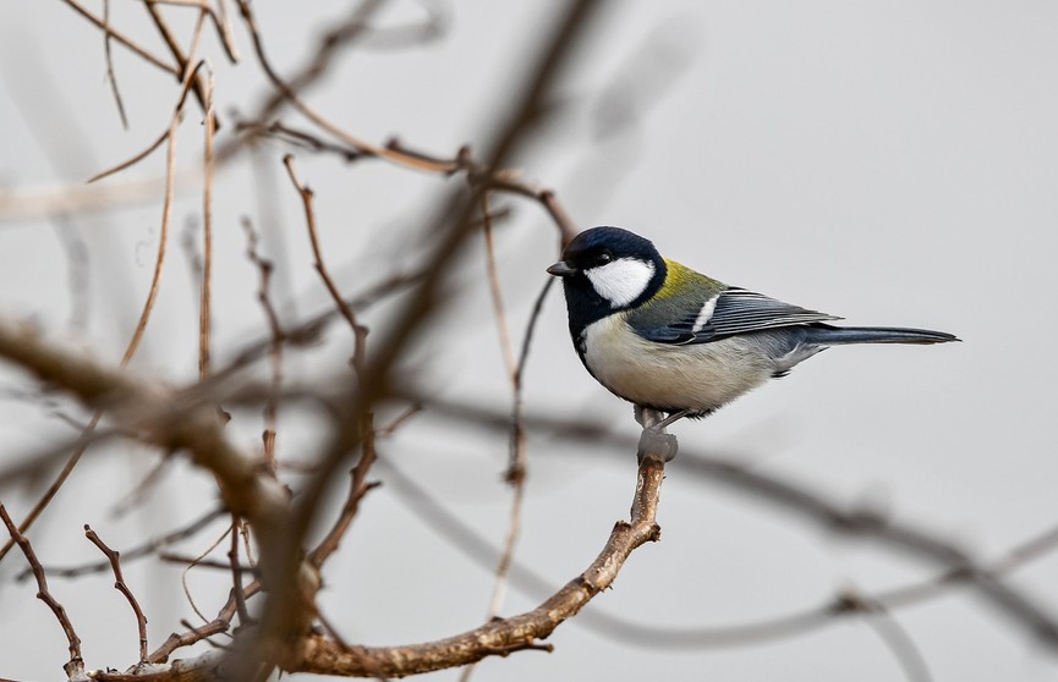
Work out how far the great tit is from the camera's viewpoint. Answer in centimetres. 58.5
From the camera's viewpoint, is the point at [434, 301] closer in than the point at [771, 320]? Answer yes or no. yes
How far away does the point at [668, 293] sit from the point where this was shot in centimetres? 59.2
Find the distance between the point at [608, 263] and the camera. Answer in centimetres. 57.3
